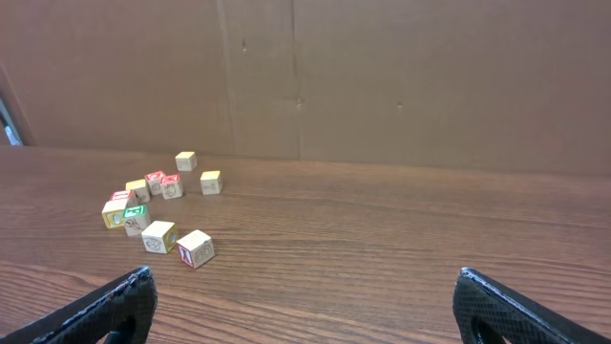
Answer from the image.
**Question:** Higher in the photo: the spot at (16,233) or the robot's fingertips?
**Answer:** The spot at (16,233)

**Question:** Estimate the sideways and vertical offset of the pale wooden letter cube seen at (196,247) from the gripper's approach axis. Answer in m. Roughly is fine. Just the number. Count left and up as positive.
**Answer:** (0.13, -0.16)

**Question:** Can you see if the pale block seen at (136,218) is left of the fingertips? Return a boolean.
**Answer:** True

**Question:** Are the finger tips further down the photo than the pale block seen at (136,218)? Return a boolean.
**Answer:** True

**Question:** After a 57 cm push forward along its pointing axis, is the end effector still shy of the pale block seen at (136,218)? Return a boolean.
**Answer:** False

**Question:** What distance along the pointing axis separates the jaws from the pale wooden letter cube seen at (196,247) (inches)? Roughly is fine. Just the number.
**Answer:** 9

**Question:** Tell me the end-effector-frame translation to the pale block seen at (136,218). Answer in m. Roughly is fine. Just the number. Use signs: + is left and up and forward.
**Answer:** (0.23, -0.17, 0.29)

